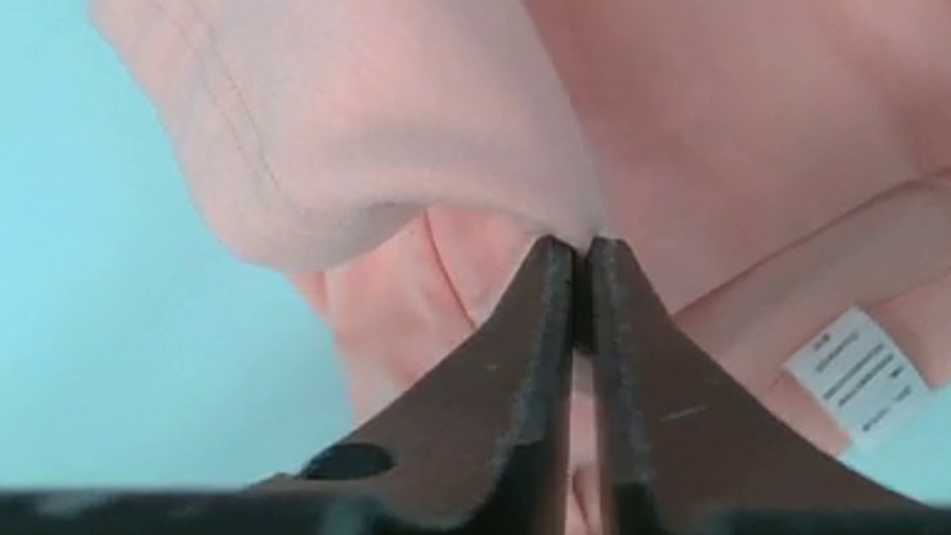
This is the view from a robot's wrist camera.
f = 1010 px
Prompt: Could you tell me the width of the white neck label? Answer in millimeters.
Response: Just about 32 mm.

